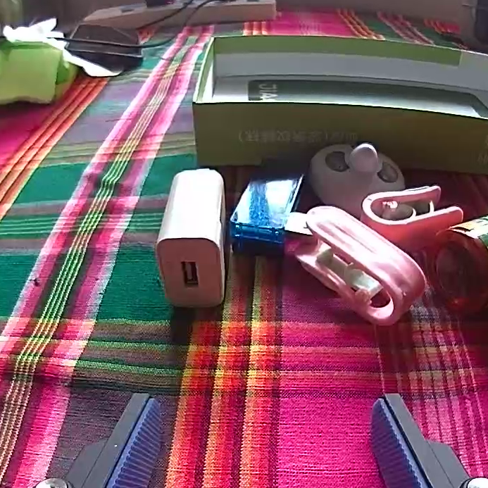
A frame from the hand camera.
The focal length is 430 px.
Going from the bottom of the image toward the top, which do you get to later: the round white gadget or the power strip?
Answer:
the power strip
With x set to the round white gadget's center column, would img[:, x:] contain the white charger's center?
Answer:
no
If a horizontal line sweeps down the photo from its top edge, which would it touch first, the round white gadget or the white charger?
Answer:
the round white gadget
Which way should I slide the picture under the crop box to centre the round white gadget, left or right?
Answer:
left
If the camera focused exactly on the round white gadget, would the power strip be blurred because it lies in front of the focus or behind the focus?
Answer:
behind the focus
